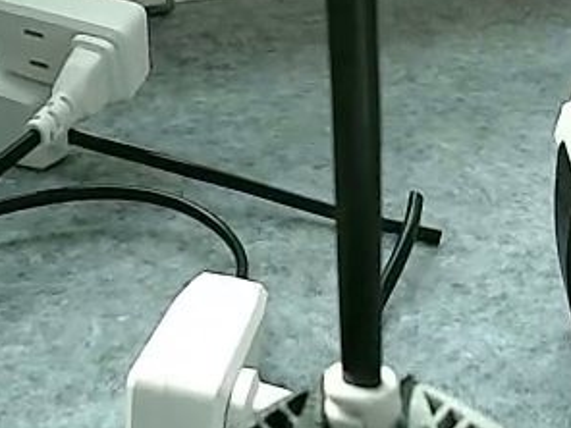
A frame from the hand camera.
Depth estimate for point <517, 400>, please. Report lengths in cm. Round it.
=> Depth: 22 cm.
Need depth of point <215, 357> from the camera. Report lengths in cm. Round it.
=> Maybe 18 cm.
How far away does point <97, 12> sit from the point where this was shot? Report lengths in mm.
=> Around 294 mm.
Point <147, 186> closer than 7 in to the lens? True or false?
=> false
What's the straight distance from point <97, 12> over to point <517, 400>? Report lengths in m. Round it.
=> ~0.18 m
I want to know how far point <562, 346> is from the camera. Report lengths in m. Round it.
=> Roughly 0.24 m.
